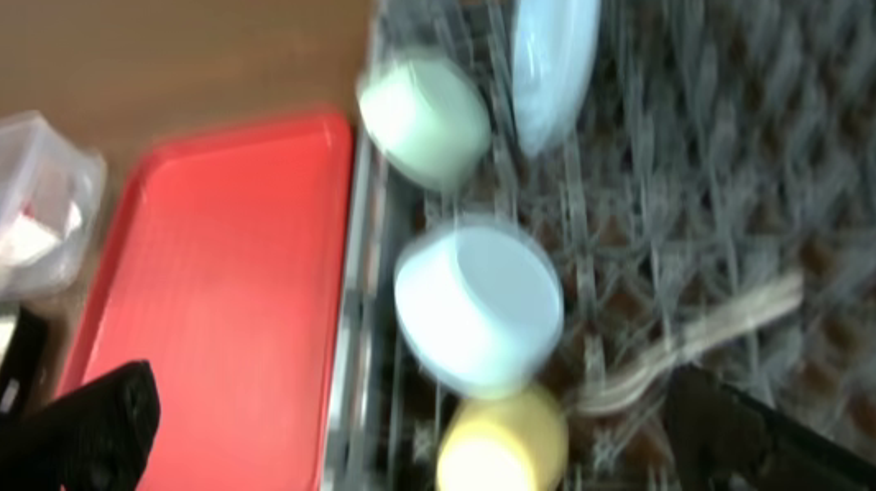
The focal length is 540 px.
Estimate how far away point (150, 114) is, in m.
0.725
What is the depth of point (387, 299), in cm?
42.6
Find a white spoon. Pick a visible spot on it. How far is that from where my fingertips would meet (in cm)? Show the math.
Where the fingertips would meet: at (409, 389), depth ~ 9.5 cm
White spoon: at (697, 344), depth ~ 37.3 cm
Ahead = object depth - fingertip depth = 37.3 - 9.5 = 27.8 cm
Right of the fingertips ~ 20.2 cm
Down from the fingertips ~ 7.1 cm
Total distance = sqrt(ahead**2 + right**2 + down**2) = sqrt(27.8**2 + 20.2**2 + 7.1**2) = 35.1 cm
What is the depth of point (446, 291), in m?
0.330
